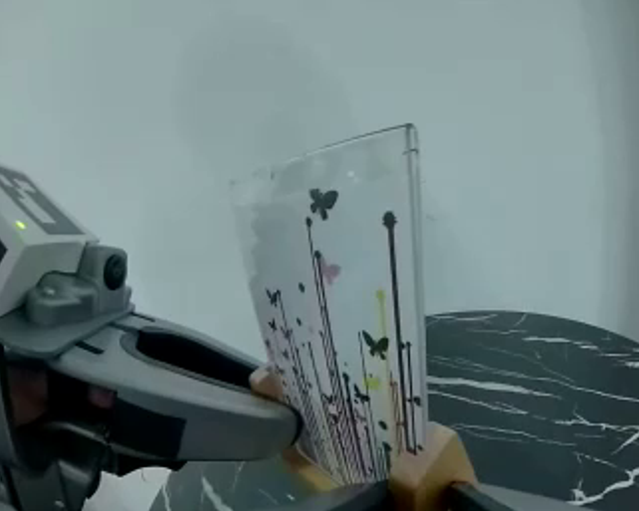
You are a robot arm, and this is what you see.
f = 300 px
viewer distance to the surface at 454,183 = 0.596 m
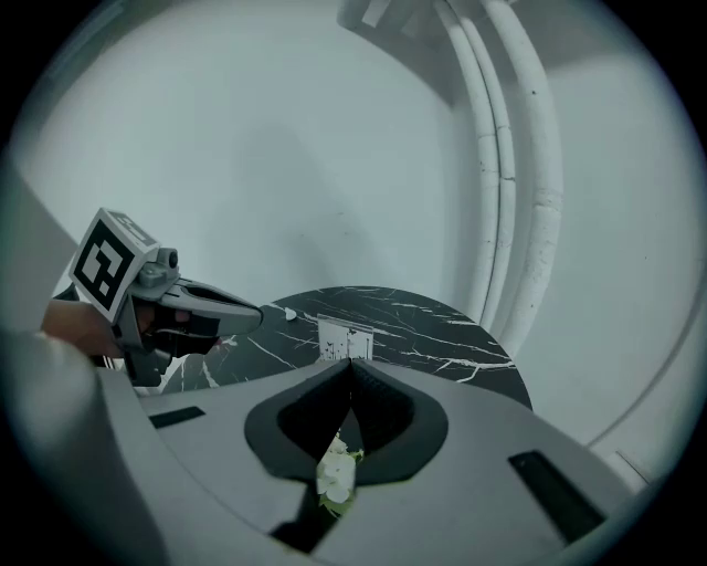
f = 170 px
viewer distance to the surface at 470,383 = 0.227 m
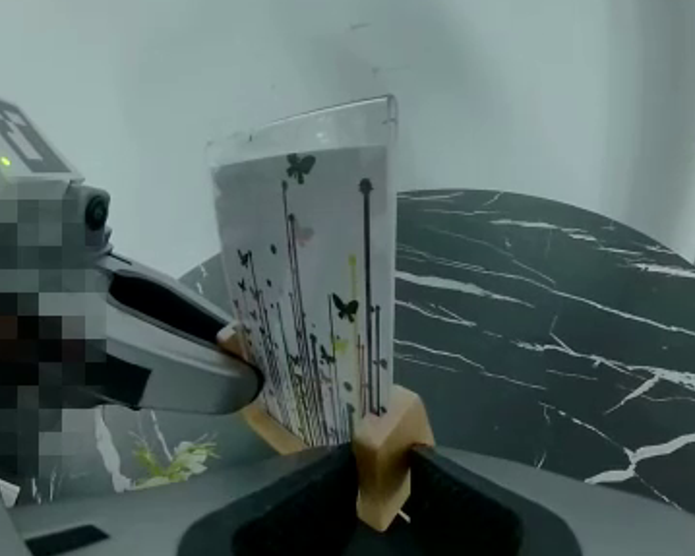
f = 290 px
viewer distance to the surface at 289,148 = 0.093 m
